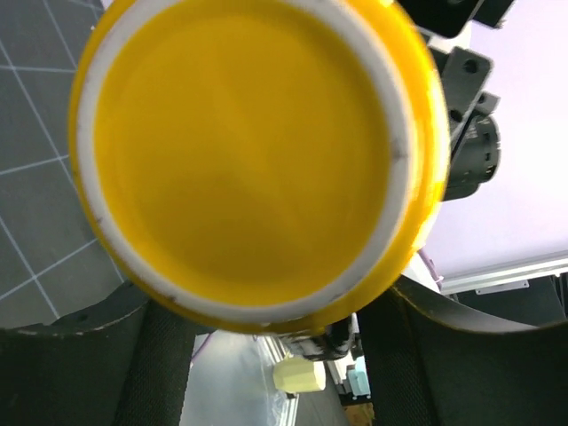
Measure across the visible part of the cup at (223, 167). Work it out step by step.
Physical size ≈ 7.3 cm
Edges: (72, 167), (447, 167)
Apparent size = 447 - 72 = 375 px
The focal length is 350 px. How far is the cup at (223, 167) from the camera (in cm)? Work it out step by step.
Distance from the camera = focal length × physical size / apparent size = 350 × 7.3 / 375 = 6.8 cm
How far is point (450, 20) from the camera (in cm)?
19.2
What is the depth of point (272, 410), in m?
0.813
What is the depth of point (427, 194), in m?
0.064
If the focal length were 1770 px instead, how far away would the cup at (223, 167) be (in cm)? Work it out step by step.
Distance from the camera = focal length × physical size / apparent size = 1770 × 7.3 / 375 = 34.5 cm
